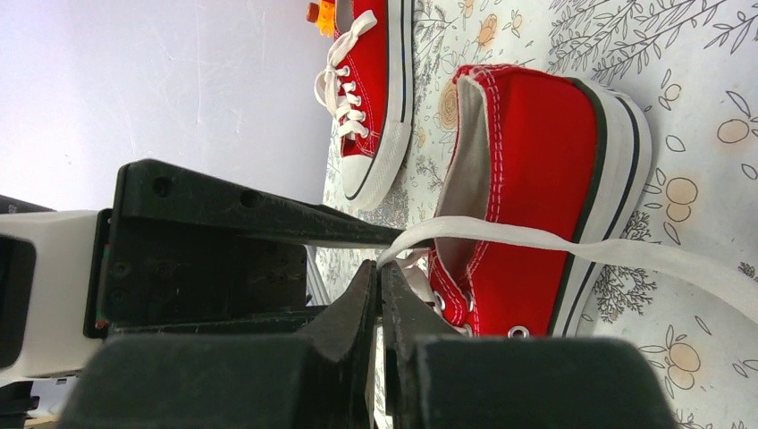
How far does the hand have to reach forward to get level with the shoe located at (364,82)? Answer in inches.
9.5 inches

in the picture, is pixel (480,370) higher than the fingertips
No

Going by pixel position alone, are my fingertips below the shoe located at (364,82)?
Yes

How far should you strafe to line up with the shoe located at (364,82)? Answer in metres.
Left 0.016 metres

